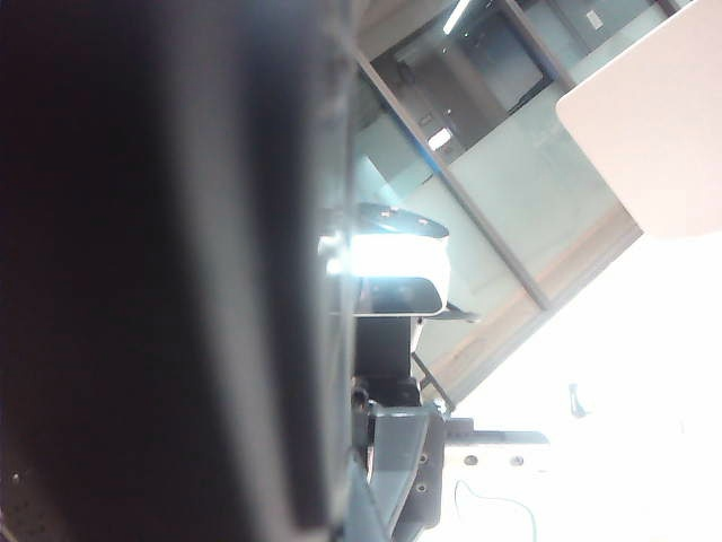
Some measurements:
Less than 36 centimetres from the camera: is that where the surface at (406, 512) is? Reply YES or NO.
YES.
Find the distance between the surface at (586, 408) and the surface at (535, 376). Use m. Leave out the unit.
0.183
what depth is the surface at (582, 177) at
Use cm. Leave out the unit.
337.6
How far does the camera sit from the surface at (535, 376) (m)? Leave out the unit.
0.874
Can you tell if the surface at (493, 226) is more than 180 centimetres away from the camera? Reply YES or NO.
YES.
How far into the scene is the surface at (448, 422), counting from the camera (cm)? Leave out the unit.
22.9
